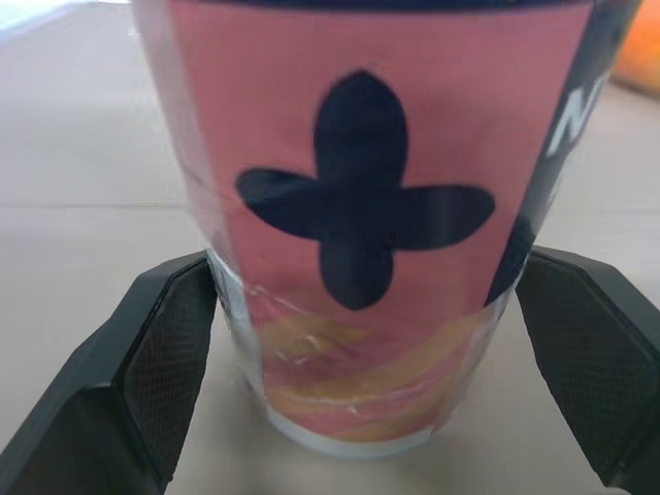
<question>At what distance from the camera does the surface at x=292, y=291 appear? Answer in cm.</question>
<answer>6.1</answer>
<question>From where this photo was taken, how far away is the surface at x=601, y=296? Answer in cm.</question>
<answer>6.6</answer>
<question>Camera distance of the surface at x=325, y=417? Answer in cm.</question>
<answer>8.0</answer>
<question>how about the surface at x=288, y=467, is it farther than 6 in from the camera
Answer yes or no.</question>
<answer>No.</answer>
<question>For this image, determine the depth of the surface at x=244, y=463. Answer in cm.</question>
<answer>8.6</answer>
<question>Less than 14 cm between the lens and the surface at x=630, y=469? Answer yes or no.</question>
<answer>Yes.</answer>
